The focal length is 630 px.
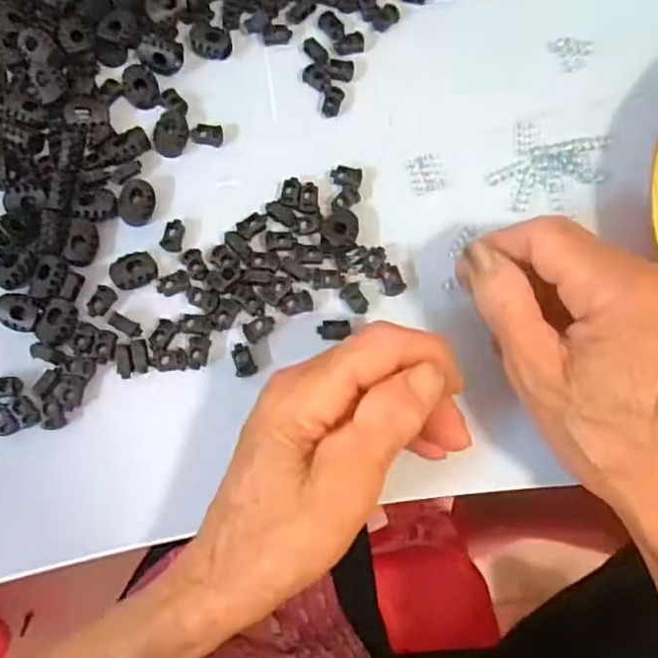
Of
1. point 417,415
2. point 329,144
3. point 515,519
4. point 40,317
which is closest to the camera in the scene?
point 417,415

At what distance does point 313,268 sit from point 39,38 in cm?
18.0

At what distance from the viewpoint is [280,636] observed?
37.1cm

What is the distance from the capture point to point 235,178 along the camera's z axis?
0.312m

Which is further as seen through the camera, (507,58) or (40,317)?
(507,58)

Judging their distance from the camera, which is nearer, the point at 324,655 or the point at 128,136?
the point at 128,136

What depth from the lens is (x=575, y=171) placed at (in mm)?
312

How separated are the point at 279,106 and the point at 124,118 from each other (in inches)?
3.09

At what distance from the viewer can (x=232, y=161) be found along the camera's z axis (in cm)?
31.4

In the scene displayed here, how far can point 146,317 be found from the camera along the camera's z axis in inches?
11.44

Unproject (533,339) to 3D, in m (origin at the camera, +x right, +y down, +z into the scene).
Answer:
(0.077, 0.004, 0.241)

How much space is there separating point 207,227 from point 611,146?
203mm

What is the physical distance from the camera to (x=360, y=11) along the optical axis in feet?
1.085

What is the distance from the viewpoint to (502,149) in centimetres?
31.6

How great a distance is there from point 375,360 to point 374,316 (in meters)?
0.064

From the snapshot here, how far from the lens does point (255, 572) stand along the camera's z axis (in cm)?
21.4

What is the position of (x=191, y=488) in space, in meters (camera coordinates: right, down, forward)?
(-0.061, 0.071, 0.276)

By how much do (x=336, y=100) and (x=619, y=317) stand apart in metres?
0.173

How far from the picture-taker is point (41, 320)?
283mm

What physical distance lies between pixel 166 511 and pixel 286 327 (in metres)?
0.098

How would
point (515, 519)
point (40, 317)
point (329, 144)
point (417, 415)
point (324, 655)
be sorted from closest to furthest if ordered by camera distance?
point (417, 415), point (40, 317), point (329, 144), point (324, 655), point (515, 519)

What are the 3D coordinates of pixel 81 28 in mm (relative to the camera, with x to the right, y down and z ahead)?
(-125, -151, 310)

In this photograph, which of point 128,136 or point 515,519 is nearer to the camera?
point 128,136
